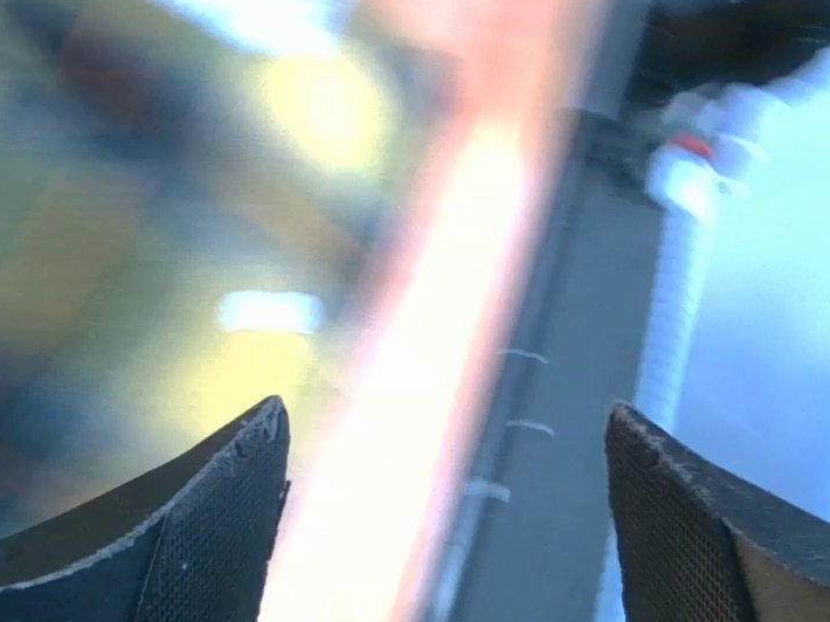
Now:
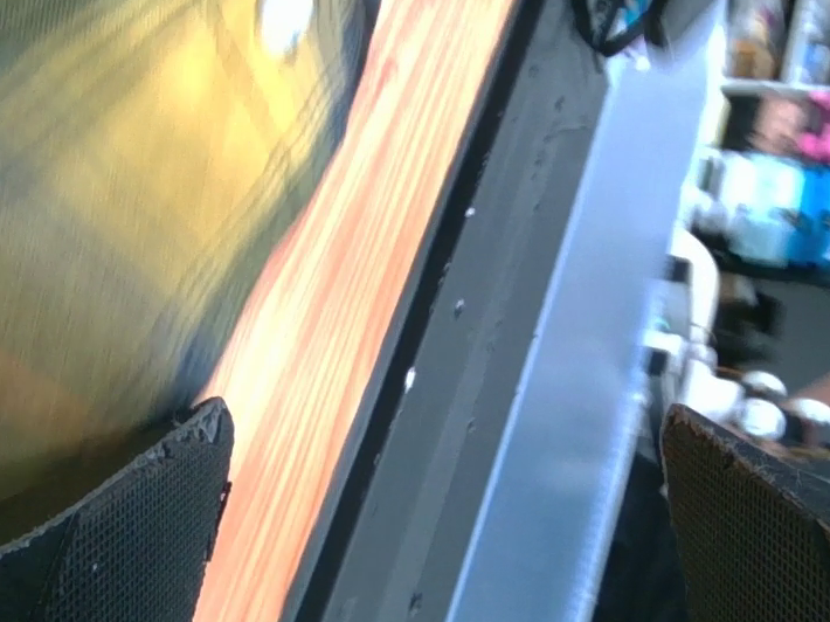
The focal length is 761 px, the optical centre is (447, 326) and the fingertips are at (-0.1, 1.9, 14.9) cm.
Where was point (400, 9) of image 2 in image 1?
[403, 236]
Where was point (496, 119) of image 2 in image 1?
[557, 293]
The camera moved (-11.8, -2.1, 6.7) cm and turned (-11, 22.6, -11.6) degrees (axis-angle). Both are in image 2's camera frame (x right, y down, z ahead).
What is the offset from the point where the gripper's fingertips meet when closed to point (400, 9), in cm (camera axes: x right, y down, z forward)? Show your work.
Match in image 1: (403, 236)
Lens distortion: small
Without the rotation = (403, 236) rotated by (11, -22.6, 11.6) degrees = (108, 21)
Parallax in x = 108 - 400 = -292 px
Pixels from centre = 108 - 447 = -339 px
Depth = (focal length * move right - pixels from centre * move ahead) / parallax = (761 * (-11.8) - (-339) * 6.7) / (-292) = (-8979.8 - (-2271.3)) / (-292) = -6708.5 / (-292) = 23.0 cm
Right of the camera = (x - centre x) * depth / focal length = (400 - 447) * 23.0 / 761 = -1.4 cm
Down from the camera = (y - centre y) * depth / focal length = (9 - 326) * 23.0 / 761 = -9.6 cm
Offset = (right, down, depth) - fingertips = (-1.4, -9.6, 23.0) - (-0.1, 1.9, 14.9) = (-1.3, -11.5, 8.1) cm
Between the fingers? no
